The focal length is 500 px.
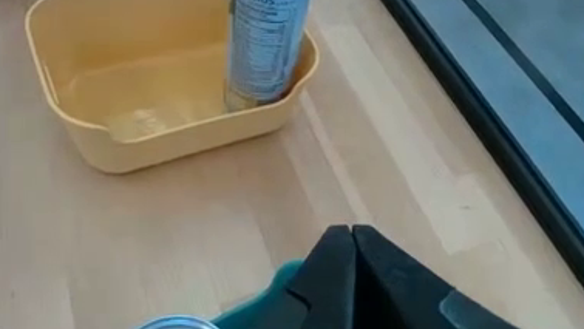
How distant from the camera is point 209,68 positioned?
486 millimetres

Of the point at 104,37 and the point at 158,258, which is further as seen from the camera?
the point at 104,37

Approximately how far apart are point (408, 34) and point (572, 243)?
0.282 m

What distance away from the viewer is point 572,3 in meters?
2.328

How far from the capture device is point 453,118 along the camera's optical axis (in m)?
0.503

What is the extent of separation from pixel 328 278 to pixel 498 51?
2.148 meters

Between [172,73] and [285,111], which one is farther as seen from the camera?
[172,73]

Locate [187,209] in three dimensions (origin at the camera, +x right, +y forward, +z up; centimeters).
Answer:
(-8.1, 39.4, -3.5)

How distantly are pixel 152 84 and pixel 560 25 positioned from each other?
88.51 inches

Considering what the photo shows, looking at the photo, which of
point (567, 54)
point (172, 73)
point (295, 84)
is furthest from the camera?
point (567, 54)

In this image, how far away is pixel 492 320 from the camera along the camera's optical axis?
66mm

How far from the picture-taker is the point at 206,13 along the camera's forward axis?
1.536 ft

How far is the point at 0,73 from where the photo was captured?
44.3 cm

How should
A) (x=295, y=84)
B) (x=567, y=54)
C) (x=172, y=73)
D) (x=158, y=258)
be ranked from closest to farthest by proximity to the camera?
(x=158, y=258), (x=295, y=84), (x=172, y=73), (x=567, y=54)

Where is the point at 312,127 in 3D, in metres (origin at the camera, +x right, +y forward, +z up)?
(0.019, 0.466, 0.034)

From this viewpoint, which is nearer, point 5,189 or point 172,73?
point 5,189

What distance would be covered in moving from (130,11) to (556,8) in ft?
7.768

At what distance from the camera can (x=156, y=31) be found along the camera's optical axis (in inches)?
18.09

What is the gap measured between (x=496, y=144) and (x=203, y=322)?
36.2 cm

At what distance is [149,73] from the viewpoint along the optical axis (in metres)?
0.469

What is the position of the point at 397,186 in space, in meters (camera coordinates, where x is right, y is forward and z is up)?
(0.094, 0.442, -0.019)

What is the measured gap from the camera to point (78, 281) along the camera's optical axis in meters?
0.347

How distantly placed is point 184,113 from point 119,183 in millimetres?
88
